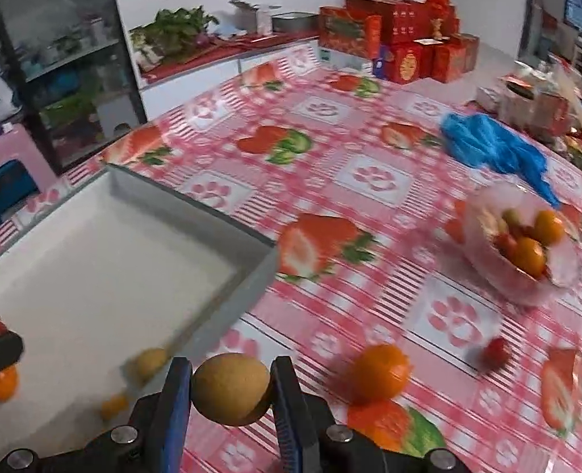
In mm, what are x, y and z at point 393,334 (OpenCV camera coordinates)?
(76, 68, 238)

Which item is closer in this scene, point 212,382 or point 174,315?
point 212,382

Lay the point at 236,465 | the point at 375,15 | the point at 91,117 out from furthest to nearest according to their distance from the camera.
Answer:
the point at 375,15 → the point at 91,117 → the point at 236,465

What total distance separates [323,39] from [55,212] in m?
2.074

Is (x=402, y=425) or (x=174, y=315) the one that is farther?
(x=174, y=315)

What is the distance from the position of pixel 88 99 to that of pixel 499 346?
1585 millimetres

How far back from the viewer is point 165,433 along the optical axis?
7.3 centimetres

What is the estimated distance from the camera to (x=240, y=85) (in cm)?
48.8

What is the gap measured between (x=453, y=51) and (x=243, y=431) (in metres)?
2.785

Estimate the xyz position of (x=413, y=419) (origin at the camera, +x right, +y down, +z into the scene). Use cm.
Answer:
(8.4, 11.3, 19.3)

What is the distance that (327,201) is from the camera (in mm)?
337

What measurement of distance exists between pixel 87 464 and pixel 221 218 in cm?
22.5

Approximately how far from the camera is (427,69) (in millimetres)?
2208

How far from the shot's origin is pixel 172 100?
1511 millimetres

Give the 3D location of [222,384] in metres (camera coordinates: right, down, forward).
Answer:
(-0.020, 0.046, 0.099)

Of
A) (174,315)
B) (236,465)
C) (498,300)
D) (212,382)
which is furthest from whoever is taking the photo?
(498,300)

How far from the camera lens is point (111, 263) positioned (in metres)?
0.274

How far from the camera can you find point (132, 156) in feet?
1.210

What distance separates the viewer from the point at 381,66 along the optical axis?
1.961m

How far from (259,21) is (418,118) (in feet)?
5.452

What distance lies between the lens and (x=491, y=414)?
0.633 ft

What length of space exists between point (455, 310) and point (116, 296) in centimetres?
27.2
